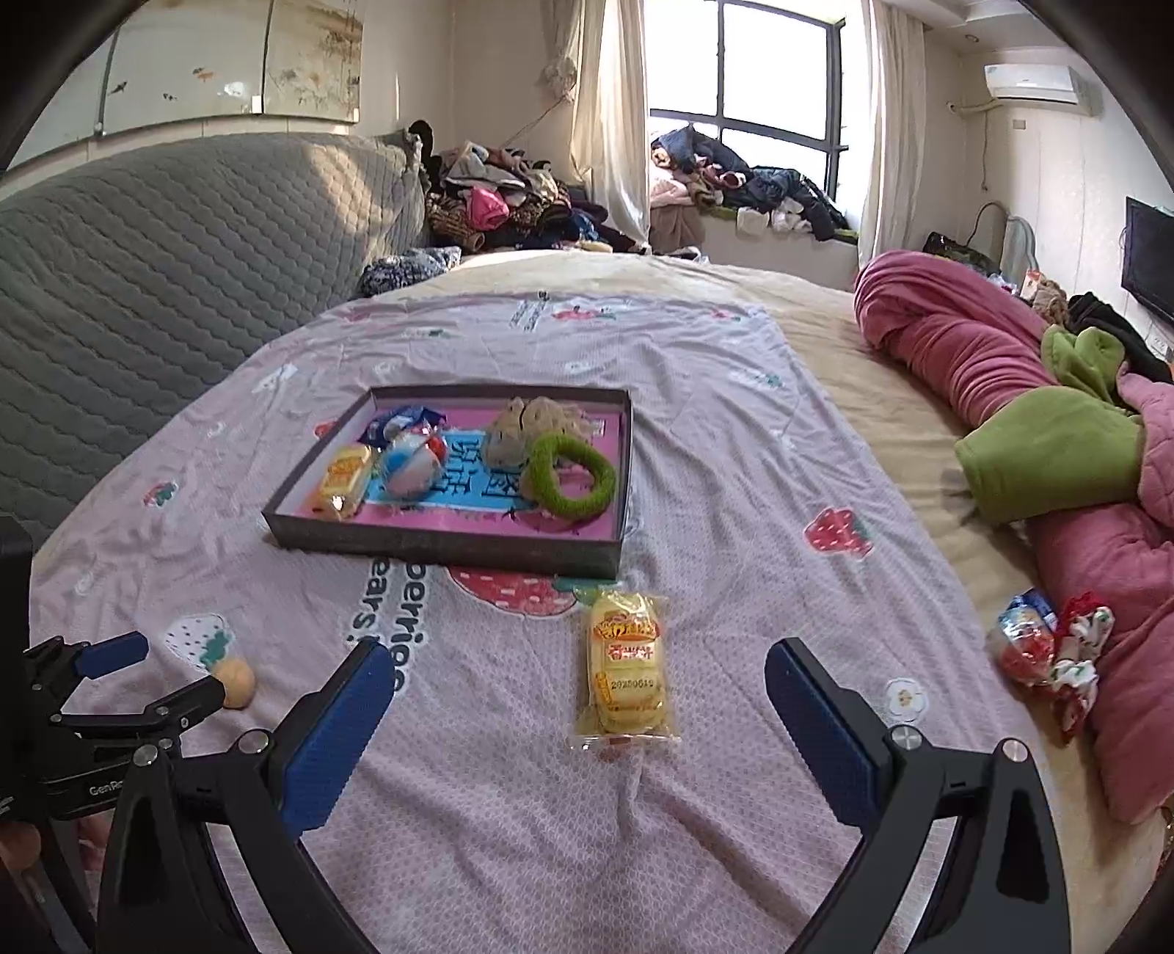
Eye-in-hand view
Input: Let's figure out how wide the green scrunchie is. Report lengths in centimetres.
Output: 6.9 cm.
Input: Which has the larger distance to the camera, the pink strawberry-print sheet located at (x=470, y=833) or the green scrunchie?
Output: The green scrunchie.
